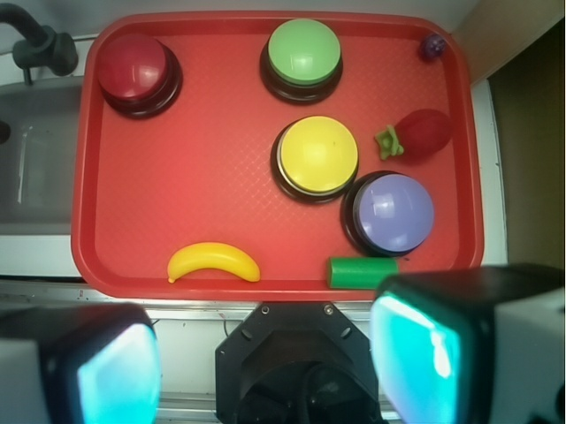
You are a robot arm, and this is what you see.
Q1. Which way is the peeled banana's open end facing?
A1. The banana isn't peeled; it is whole and has no open end.

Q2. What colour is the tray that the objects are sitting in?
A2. Red

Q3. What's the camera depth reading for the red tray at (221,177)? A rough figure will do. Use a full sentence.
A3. In this image, the depth of the red tray at (221,177) is roughly 29 cm.

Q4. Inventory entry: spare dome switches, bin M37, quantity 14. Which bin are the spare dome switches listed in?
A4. The spare dome switches are listed in bin M37.

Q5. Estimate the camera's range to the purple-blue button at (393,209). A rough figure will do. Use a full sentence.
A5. The purple-blue button at (393,209) is at a depth of 26 cm.

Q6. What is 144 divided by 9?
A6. 144 divided by 9 is 16.

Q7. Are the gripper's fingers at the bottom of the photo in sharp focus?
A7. No, the fingers look blurry, with a bright cyan glow on them.

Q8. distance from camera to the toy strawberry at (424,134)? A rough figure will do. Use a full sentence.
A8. In this image, the depth of the toy strawberry at (424,134) is roughly 27 cm.

